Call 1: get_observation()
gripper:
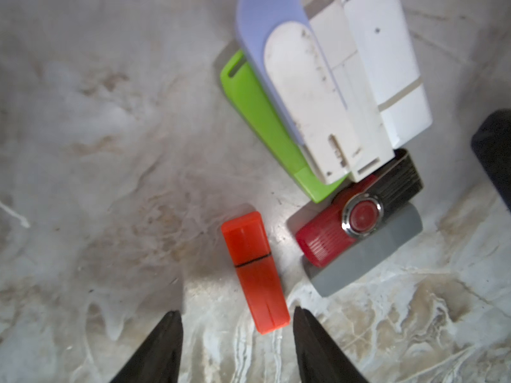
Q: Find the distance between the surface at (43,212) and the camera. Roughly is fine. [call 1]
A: 3 inches.
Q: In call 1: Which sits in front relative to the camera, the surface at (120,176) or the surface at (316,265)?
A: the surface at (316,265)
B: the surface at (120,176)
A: B
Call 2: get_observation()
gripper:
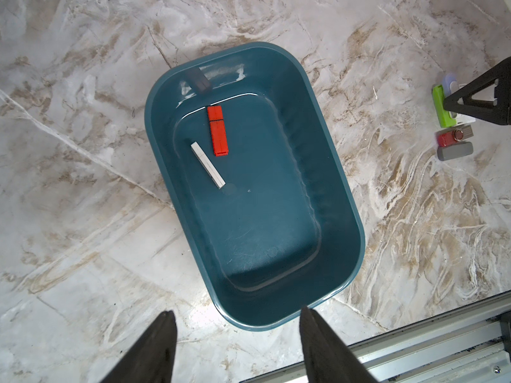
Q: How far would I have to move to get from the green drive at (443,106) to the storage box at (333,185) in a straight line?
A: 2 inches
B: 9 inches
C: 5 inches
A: B
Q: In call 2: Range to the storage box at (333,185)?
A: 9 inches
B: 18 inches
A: A
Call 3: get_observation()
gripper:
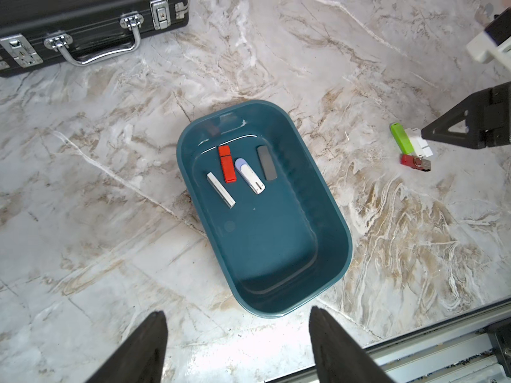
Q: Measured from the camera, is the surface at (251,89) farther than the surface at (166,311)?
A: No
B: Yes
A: B
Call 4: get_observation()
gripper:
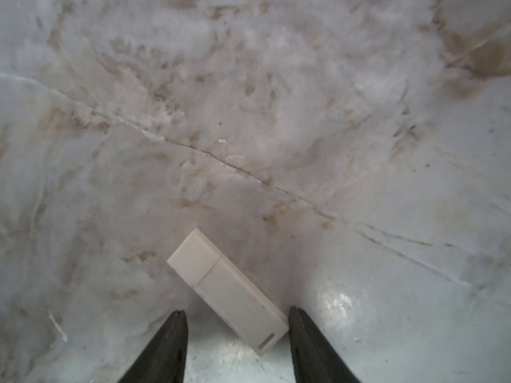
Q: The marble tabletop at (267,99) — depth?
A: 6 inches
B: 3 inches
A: B
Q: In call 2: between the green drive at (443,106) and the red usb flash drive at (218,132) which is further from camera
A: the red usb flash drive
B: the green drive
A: B
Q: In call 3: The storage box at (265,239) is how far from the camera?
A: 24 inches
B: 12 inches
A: B
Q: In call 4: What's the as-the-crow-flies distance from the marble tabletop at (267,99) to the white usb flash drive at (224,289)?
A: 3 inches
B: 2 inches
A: A
